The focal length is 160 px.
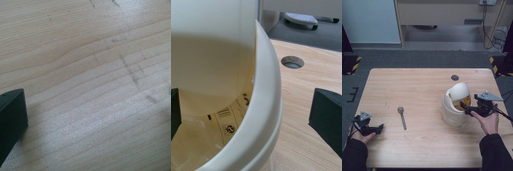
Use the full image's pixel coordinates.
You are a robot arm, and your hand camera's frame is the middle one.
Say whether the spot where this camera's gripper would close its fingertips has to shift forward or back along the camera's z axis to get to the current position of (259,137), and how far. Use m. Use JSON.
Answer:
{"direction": "back", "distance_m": 0.045}

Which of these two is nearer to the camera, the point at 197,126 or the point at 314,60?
the point at 197,126

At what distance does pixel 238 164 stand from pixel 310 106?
226 millimetres

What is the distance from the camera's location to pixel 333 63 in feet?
1.181

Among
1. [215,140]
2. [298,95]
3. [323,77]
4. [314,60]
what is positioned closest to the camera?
[215,140]

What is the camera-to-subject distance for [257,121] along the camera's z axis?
6.6 cm

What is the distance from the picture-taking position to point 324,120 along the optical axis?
0.090m

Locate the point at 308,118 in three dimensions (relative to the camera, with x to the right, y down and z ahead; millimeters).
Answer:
(77, 51, 251)

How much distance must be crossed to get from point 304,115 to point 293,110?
0.056ft

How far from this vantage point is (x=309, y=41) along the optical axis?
1602 mm

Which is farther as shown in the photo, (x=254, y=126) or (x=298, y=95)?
(x=298, y=95)

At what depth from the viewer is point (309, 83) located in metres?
0.309

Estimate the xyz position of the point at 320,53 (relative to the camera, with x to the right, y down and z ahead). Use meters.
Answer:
(0.146, -0.074, 0.388)

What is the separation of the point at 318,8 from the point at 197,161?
137.3 centimetres

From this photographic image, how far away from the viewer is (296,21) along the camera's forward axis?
177.4 centimetres

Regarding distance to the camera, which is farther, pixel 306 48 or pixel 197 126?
pixel 306 48

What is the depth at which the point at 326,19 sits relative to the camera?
1976 mm

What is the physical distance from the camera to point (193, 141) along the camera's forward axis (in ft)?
0.658

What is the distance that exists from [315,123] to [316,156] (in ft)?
0.448

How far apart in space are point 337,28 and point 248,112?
2.034 metres

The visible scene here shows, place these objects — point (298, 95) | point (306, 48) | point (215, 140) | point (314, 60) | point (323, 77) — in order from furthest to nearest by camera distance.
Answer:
point (306, 48) → point (314, 60) → point (323, 77) → point (298, 95) → point (215, 140)

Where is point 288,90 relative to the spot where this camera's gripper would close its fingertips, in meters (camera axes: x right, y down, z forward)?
(0.066, 0.002, 0.183)

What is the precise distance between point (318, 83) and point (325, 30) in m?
1.672

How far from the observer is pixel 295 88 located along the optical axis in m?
0.300

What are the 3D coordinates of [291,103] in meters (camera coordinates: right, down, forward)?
(0.056, 0.031, 0.272)

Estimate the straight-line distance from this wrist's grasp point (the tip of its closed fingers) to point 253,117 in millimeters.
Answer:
48

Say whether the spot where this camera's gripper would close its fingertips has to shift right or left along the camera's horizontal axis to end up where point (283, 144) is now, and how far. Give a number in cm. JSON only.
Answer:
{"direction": "right", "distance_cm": 4.6}
